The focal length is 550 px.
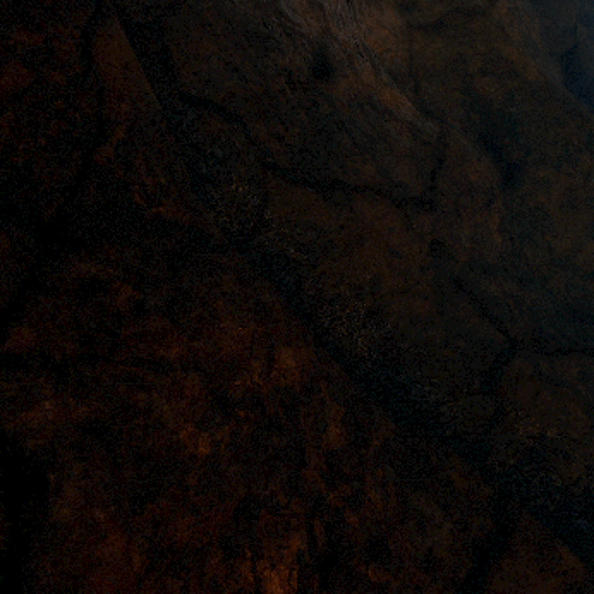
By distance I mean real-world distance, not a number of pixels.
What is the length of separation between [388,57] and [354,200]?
176cm

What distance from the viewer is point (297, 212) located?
3.03 m

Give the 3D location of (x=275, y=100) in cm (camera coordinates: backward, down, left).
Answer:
(-295, -107, 13)

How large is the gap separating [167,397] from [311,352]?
0.87 m

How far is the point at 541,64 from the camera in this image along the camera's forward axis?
6.00 m

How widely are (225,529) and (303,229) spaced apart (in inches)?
68.0

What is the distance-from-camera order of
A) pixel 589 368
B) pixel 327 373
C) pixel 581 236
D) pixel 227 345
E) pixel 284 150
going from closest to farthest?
pixel 227 345 → pixel 327 373 → pixel 284 150 → pixel 589 368 → pixel 581 236

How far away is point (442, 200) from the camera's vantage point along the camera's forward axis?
3.56 meters

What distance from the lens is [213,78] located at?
2.74m

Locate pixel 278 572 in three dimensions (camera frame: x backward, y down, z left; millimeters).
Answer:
(-1749, 854, 66)

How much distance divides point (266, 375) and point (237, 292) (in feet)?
1.22

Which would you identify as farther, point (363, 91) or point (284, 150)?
point (363, 91)

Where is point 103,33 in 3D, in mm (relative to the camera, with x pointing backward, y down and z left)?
(-2156, -1092, 804)

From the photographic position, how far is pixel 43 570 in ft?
4.49

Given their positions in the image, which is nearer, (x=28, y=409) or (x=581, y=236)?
(x=28, y=409)

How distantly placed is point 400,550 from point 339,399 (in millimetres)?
623

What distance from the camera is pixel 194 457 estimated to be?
1807 millimetres

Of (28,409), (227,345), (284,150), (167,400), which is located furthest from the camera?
(284,150)

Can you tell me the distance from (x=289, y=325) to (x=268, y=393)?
1.48 ft

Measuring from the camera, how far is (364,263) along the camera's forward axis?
3.12 m

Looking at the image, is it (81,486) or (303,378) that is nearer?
(81,486)

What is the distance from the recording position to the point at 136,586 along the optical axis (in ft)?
4.71

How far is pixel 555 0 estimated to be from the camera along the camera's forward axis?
284 inches
